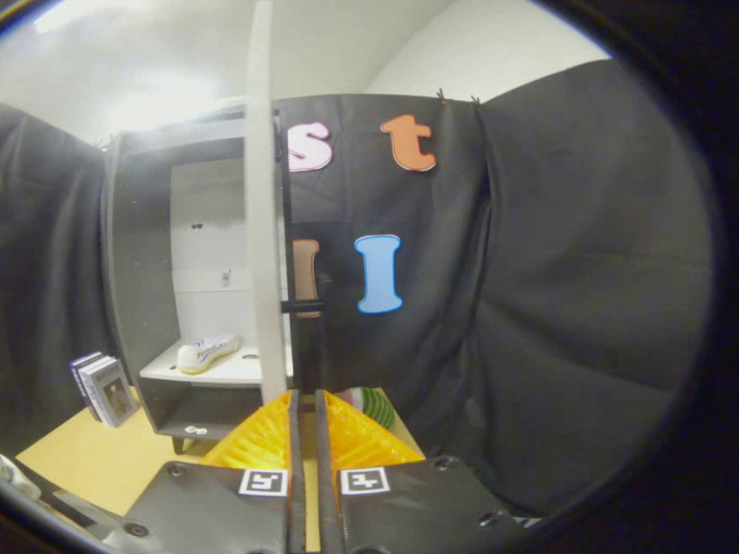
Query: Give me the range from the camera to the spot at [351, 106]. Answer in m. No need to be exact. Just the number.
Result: 0.78
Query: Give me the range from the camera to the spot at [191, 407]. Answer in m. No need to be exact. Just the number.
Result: 0.58
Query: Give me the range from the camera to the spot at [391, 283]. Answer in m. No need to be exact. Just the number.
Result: 0.92
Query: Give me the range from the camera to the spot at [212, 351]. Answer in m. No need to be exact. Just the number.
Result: 0.55
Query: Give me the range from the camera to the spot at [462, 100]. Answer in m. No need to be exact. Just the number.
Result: 0.84
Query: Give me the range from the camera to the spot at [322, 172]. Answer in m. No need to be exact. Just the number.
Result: 0.83
